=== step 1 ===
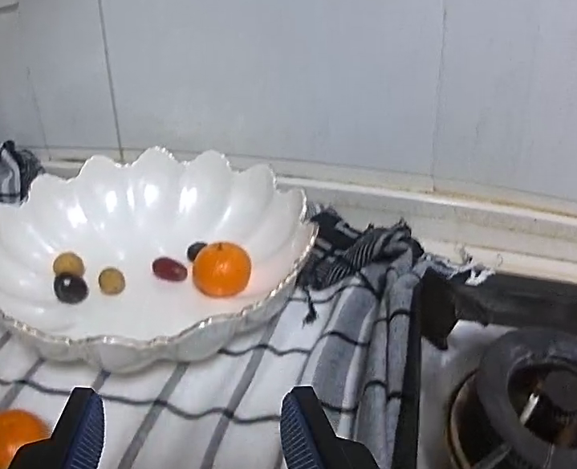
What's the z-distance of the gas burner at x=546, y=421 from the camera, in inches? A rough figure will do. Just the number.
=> 10
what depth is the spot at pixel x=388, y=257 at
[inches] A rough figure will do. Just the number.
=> 17
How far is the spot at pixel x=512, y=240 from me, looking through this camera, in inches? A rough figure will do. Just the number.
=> 19
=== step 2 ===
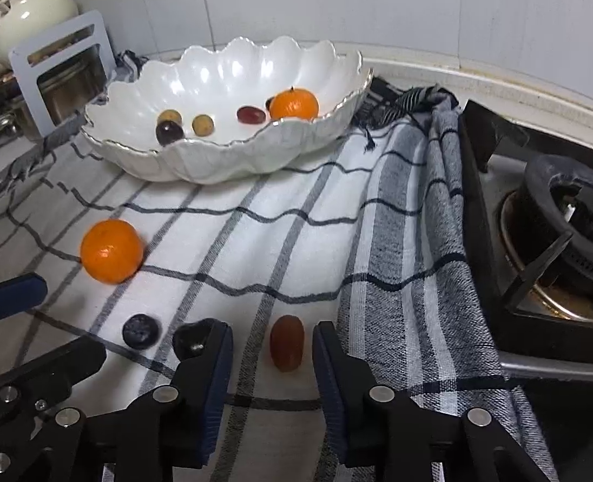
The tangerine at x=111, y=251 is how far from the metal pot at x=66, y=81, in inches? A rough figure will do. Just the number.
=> 15
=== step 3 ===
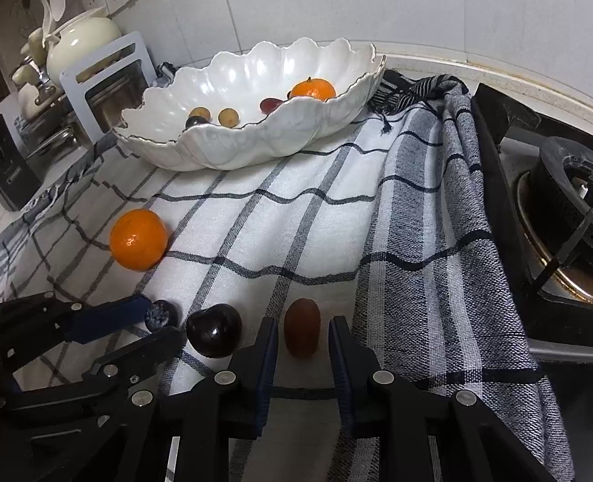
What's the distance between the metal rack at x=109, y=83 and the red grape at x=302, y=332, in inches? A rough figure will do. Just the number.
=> 19
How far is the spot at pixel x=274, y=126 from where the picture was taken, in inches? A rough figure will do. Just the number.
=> 7
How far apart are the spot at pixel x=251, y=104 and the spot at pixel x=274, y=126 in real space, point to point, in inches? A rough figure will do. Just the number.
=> 7
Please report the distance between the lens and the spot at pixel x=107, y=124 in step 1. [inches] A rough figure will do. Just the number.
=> 20
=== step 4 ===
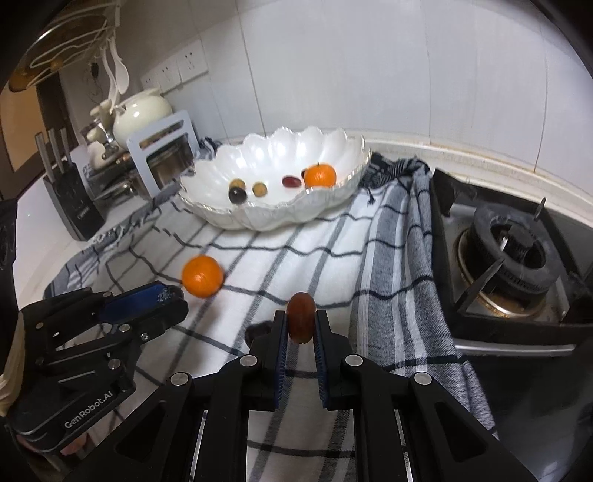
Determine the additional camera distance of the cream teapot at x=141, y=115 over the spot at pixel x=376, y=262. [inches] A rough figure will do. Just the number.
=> 5
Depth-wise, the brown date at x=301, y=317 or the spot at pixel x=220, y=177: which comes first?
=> brown date at x=301, y=317
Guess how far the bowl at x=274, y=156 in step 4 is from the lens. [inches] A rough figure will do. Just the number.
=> 16
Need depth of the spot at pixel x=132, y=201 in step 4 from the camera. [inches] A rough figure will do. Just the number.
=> 20
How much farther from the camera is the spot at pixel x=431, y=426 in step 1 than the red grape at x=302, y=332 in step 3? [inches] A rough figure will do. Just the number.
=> 7
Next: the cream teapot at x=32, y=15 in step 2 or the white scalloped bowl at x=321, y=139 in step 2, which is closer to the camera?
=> white scalloped bowl
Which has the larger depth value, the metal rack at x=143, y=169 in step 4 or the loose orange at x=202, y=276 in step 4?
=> metal rack
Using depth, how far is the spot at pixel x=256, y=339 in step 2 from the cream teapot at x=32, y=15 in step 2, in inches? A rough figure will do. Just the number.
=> 21
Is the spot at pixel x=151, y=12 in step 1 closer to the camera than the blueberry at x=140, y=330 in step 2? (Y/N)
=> N
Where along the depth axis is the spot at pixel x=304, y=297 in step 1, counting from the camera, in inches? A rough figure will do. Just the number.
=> 16
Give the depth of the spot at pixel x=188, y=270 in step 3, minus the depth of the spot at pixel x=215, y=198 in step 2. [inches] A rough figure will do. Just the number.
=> -3
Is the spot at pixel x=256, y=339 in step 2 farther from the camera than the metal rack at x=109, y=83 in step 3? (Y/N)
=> N
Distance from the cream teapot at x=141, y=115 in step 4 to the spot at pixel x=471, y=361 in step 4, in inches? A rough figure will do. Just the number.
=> 26
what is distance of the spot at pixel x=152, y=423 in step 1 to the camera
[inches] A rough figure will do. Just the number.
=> 11
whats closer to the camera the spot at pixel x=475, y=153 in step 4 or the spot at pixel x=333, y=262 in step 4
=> spot at pixel x=333, y=262 in step 4
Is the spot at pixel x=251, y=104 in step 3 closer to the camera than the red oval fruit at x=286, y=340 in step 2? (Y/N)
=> N
